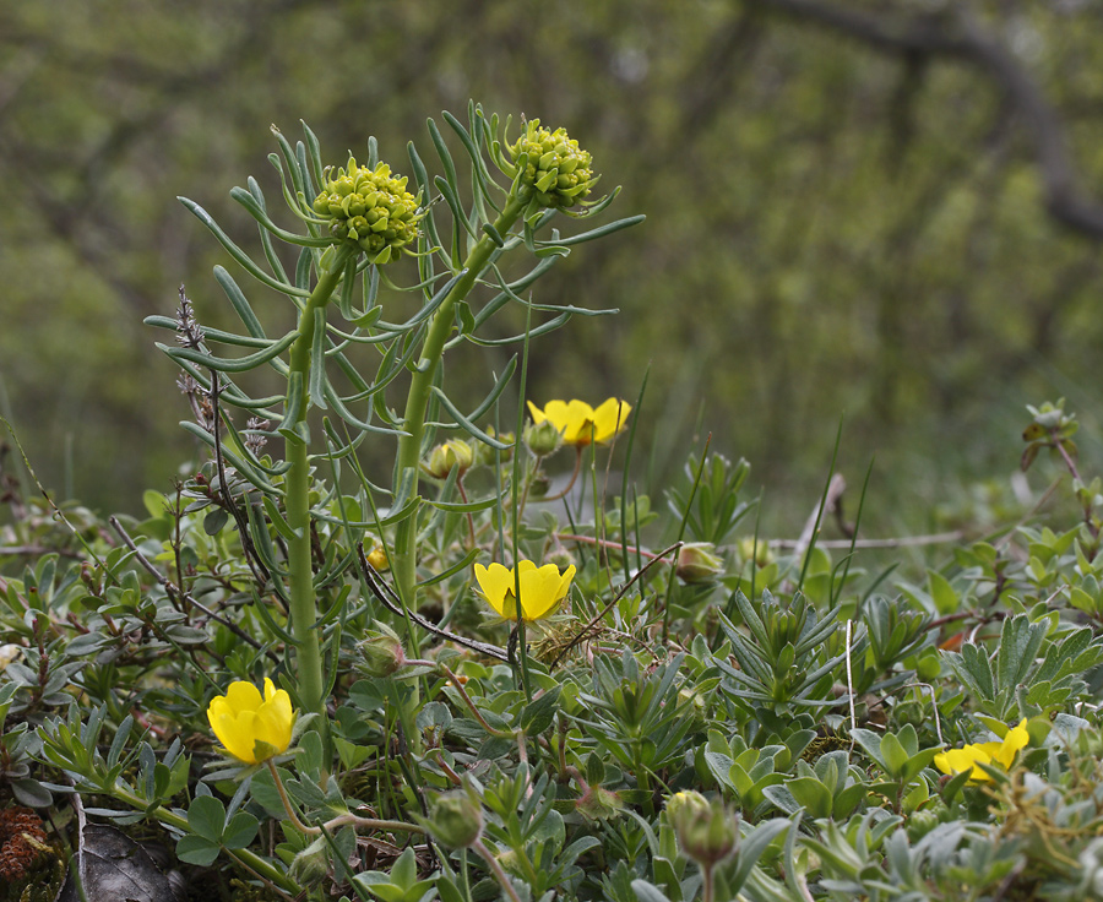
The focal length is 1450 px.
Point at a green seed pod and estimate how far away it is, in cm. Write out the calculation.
Location: (702, 827)
Endpoints: (673, 797), (728, 856)
Size in the image = √((728 − 673)² + (856 − 797)²) = 81 px
Real size ≈ 1.0 cm
Depth = focal length × real size ÷ size in the image = 1450 × 1.0 ÷ 81 = 17.9 cm
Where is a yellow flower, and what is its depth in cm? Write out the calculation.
Location: (532, 588)
Endpoints: (479, 587), (569, 588)
Size in the image = √((569 − 479)² + (588 − 587)²) = 90 px
Real size ≈ 1.4 cm
Depth = focal length × real size ÷ size in the image = 1450 × 1.4 ÷ 90 = 22.6 cm
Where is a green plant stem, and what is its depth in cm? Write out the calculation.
Location: (303, 506)
Endpoints: (321, 731), (343, 245)
Size in the image = √((343 − 321)² + (731 − 245)²) = 486 px
Real size ≈ 7.8 cm
Depth = focal length × real size ÷ size in the image = 1450 × 7.8 ÷ 486 = 23.3 cm
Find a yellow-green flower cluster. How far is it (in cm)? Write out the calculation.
Location: (370, 210)
Endpoints: (329, 180), (412, 240)
Size in the image = √((412 − 329)² + (240 − 180)²) = 102 px
Real size ≈ 1.5 cm
Depth = focal length × real size ÷ size in the image = 1450 × 1.5 ÷ 102 = 21.3 cm
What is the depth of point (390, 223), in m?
0.21
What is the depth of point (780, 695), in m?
0.24
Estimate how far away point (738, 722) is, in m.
0.24
